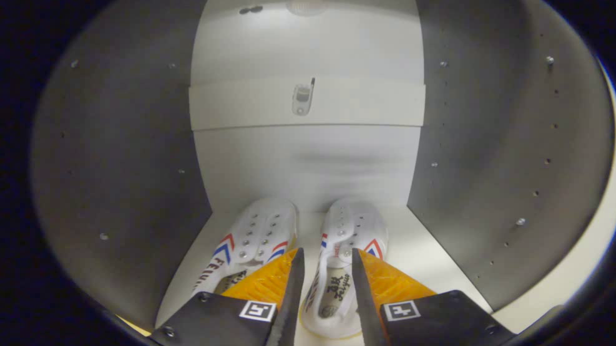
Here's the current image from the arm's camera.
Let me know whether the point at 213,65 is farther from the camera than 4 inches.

Yes.

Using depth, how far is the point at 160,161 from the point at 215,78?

That's roughly 5.8 inches.

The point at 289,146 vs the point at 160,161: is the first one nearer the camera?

No.

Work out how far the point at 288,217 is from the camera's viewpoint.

Looks like 10.4 inches.

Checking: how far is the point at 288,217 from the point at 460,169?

Roughly 8.8 inches in a straight line.

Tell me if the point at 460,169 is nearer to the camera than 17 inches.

Yes.

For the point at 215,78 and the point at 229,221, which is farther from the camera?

The point at 229,221, by depth.

